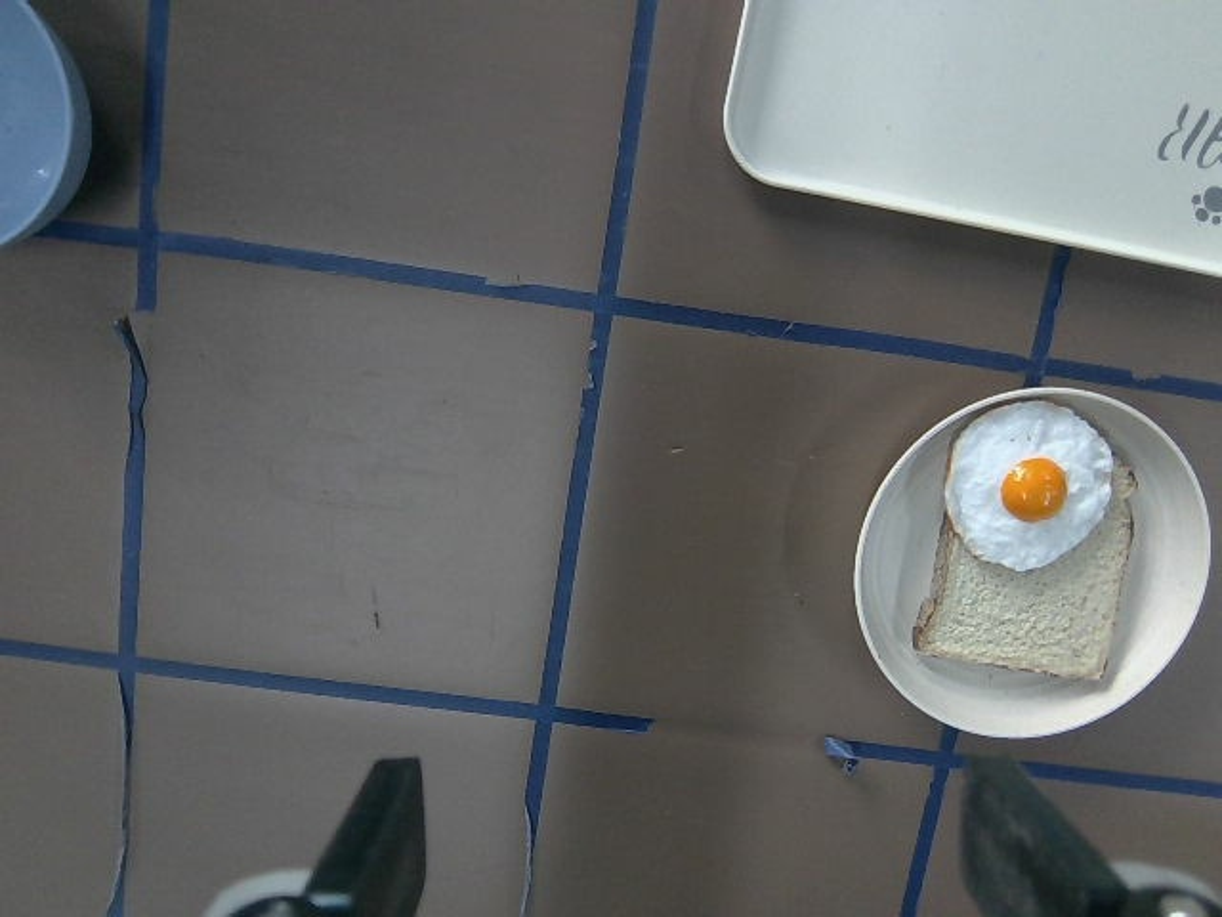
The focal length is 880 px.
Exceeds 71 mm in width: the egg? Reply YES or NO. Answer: YES
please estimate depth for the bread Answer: ~496 mm
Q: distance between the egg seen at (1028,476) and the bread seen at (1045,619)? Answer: ~90 mm
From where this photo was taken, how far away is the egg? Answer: ~465 mm
